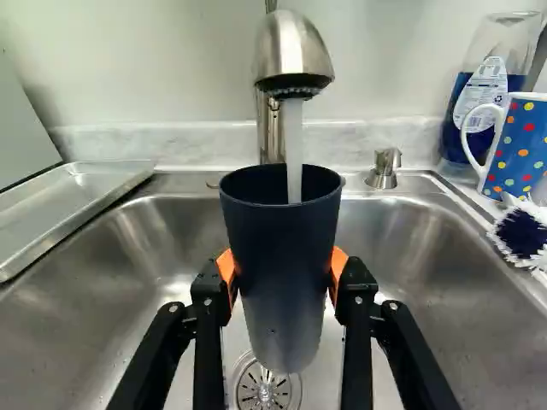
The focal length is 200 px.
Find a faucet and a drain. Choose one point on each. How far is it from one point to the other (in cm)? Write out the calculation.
Faucet: at (291, 66), depth ≈ 11.4 cm
Drain: at (261, 389), depth ≈ 30.9 cm
Gap across the image ≈ 35.2 cm
Depth gap = 30.9 − 11.4 = 19.5 cm
Straight-line distance = √(gap across the image² + depth gap²) = √(35.2² + 19.5²) = 40.2 cm
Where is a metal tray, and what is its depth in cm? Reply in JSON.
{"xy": [48, 207], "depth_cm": 35.2}
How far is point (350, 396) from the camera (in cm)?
7.9
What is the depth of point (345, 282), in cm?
12.7
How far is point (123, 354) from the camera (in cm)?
32.5
